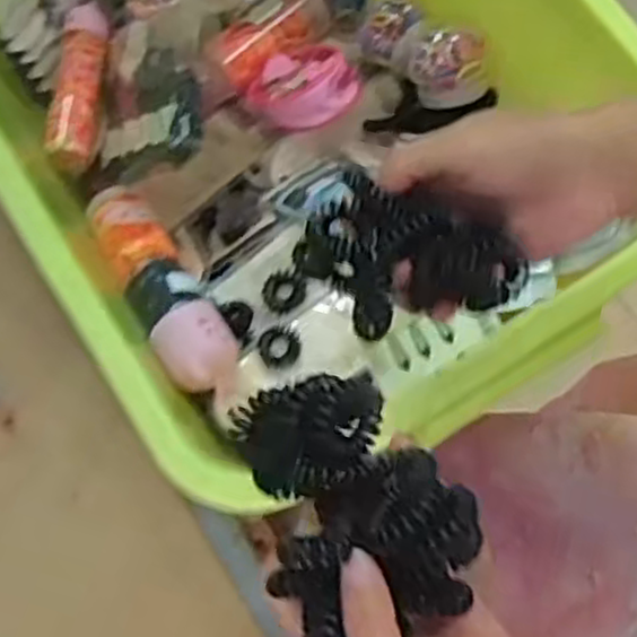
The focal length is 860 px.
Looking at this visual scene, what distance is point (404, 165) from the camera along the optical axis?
37.4cm

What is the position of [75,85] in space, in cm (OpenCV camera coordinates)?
(-21.3, -20.4, 73.7)

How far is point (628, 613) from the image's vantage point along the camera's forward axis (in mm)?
567

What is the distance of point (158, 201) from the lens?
0.755 m

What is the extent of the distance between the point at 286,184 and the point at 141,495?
0.326 metres

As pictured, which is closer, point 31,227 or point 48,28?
point 31,227

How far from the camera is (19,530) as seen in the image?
49.8 centimetres

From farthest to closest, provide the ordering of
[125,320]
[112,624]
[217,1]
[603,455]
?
[217,1], [125,320], [603,455], [112,624]

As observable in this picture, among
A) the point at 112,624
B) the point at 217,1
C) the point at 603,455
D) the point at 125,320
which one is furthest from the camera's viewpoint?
the point at 217,1

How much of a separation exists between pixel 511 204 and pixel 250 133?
40.3cm

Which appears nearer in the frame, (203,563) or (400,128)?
(203,563)

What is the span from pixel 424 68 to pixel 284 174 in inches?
6.11

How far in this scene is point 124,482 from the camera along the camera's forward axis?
19.83 inches

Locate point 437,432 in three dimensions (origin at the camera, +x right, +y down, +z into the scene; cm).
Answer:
(6.9, 6.6, 50.0)

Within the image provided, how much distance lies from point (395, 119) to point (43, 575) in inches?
18.46

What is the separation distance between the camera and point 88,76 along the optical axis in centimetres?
74.4

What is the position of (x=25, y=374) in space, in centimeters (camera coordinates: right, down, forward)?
(-18.0, 3.4, 52.1)

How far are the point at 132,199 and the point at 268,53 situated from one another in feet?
0.597

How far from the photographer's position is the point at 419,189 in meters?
0.381

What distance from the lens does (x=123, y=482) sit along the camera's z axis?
1.654 ft

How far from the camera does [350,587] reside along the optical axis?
305 mm

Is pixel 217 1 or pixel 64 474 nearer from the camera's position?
pixel 64 474

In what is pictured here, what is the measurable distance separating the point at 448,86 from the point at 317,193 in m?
0.132
